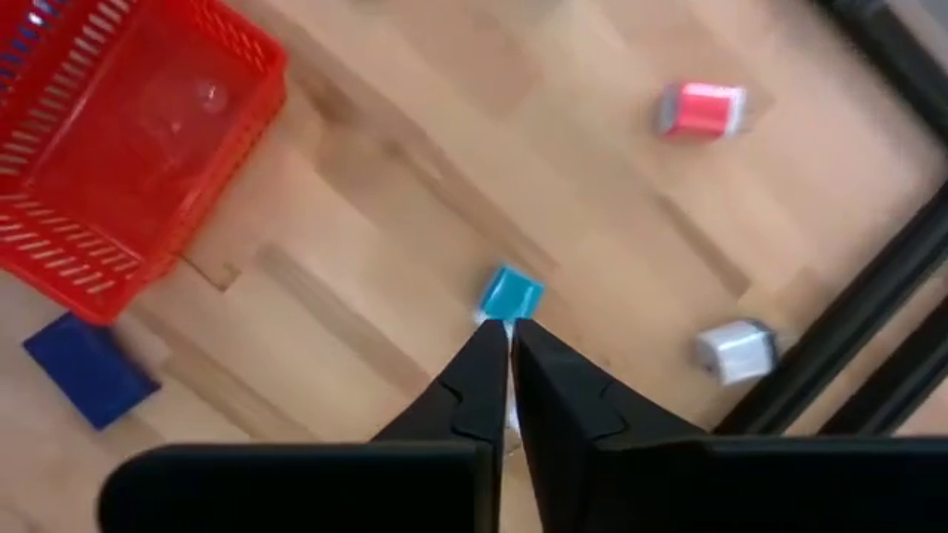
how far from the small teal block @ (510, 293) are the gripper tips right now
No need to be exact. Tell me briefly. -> I'd put it at 172 millimeters.
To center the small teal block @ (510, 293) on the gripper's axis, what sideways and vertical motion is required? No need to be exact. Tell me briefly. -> Shift 12 millimeters to the right and 60 millimeters down.
